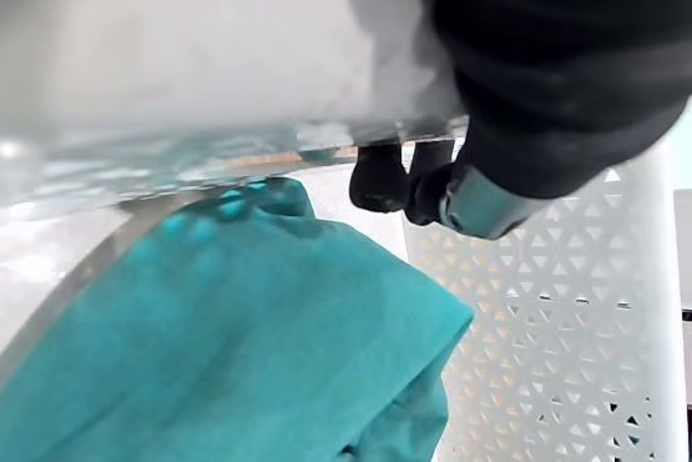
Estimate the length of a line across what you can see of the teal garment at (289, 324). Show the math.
True size ≈ 16.5 cm
Opposite edges: (25, 324), (469, 324)
Size in pixels = 469 - 25 = 444 px
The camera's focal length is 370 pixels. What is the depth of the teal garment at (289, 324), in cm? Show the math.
Depth = focal length × true size / size in pixels = 370 × 16.5 / 444 = 13.8 cm
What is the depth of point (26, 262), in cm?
12.0
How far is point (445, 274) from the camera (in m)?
0.223
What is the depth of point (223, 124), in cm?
5.4
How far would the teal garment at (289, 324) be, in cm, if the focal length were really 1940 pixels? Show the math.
Depth = focal length × true size / size in pixels = 1940 × 16.5 / 444 = 72.1 cm
